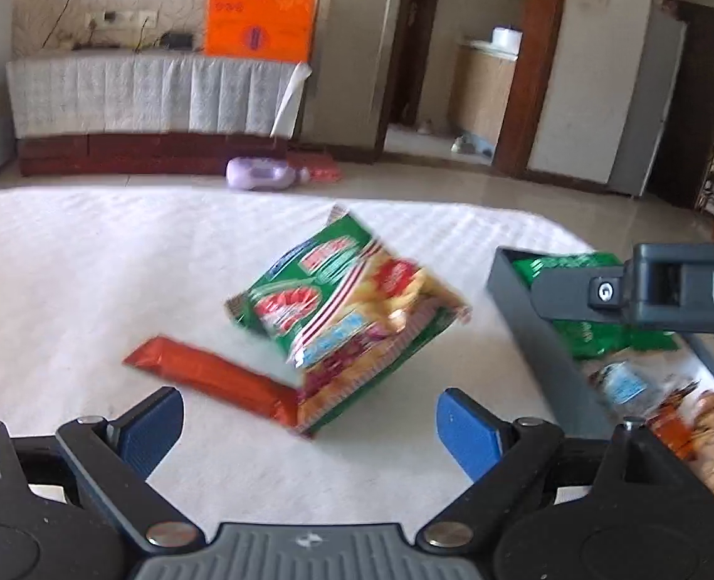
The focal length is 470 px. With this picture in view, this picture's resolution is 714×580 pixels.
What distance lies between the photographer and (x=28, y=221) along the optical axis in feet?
1.23

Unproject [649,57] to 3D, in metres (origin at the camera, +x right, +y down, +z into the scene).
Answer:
(2.080, -1.580, 2.477)

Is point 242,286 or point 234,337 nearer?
point 234,337

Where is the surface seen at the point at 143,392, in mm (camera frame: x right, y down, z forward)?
(-119, 58, 238)

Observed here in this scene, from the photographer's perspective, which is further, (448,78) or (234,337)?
(448,78)

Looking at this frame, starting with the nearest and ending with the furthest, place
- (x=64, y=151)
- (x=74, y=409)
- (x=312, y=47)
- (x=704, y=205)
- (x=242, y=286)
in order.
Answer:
(x=74, y=409) → (x=242, y=286) → (x=64, y=151) → (x=312, y=47) → (x=704, y=205)

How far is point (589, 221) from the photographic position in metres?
2.32

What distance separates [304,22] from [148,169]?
85.8cm

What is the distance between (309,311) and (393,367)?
5.4 centimetres

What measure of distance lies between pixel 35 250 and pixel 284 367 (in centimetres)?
25.2

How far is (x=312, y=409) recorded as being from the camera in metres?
0.23

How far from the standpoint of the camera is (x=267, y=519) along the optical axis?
19.2cm

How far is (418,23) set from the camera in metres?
3.18

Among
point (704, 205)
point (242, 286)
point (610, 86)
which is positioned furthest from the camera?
point (704, 205)

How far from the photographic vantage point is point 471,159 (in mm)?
2965

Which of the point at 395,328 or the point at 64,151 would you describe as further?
the point at 64,151

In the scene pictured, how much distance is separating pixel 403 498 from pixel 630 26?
3309mm

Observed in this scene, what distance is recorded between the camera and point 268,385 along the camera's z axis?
0.25 m

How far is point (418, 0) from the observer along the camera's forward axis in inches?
121.42

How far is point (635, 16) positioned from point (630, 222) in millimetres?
1400

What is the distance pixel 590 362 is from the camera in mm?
308

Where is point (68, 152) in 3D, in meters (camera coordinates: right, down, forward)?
(-1.161, -0.564, 1.573)

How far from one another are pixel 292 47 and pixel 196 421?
1.72m
